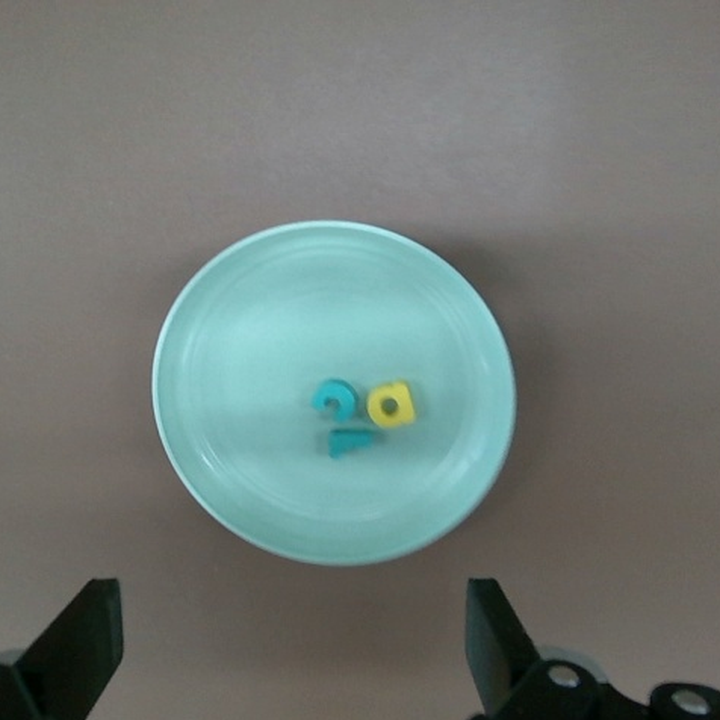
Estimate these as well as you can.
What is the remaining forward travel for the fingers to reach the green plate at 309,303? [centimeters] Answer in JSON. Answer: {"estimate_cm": 17.0}
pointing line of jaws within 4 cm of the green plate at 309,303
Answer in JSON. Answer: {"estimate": false}
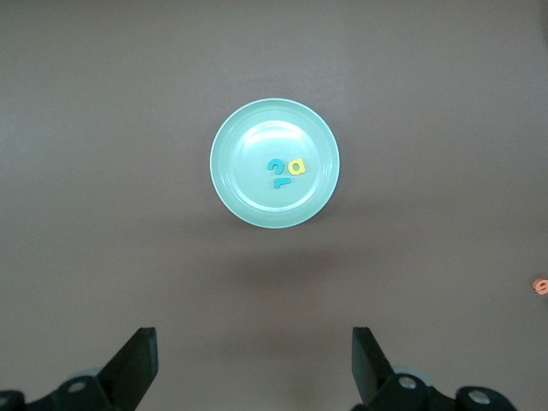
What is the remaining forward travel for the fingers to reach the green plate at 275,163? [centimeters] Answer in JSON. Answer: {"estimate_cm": 36.8}
